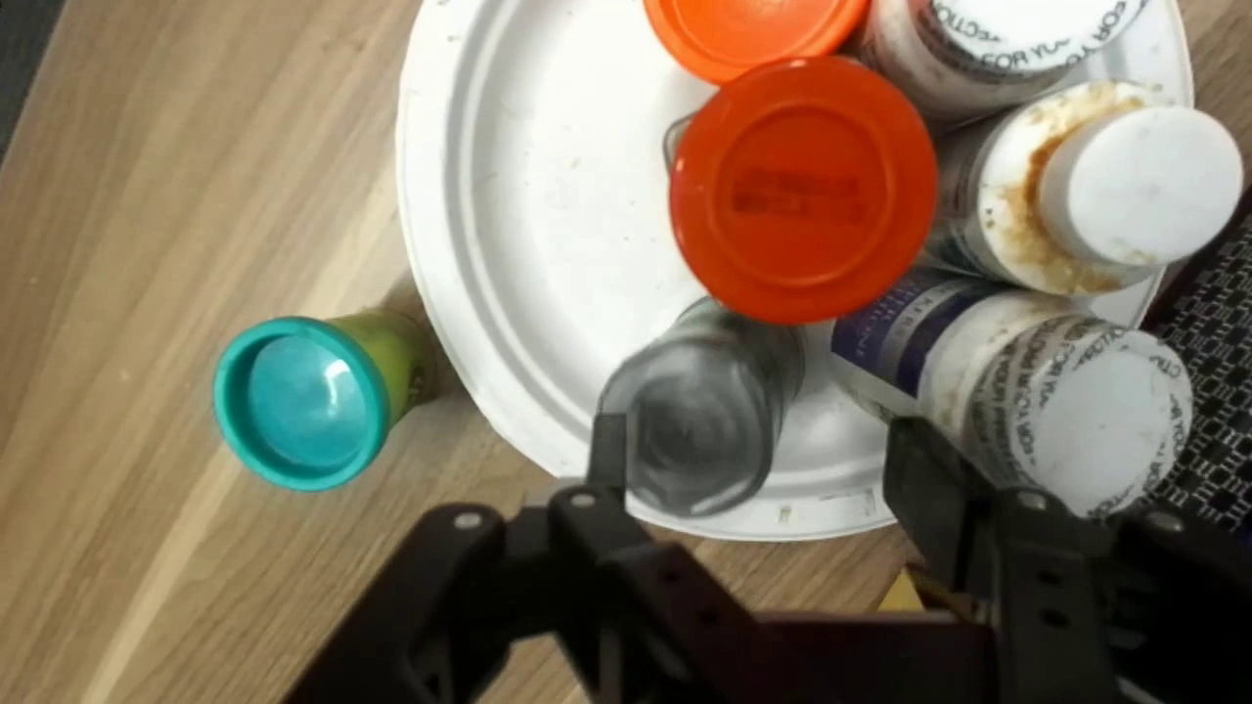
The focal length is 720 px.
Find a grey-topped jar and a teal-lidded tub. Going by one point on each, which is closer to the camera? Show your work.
Grey-topped jar: pixel (700, 430), depth: about 15.8 cm
Teal-lidded tub: pixel (301, 402), depth: about 20.6 cm
Comparison: 15.8 < 20.6
Answer: grey-topped jar
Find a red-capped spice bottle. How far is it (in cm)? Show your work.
Location: (807, 190)
Edge pixels: (670, 208), (935, 173)
Span in pixels = sqrt((935 - 670)^2 + (208 - 173)^2) = 267 px
True span: about 4.2 cm
Depth = focal length * true span / span in pixels = 720 * 4.2 / 267 = 11.3 cm
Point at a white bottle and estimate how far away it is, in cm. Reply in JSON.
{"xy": [1081, 419], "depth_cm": 12.8}
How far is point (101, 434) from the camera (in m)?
0.28
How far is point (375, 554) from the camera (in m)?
0.27
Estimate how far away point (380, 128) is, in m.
0.23
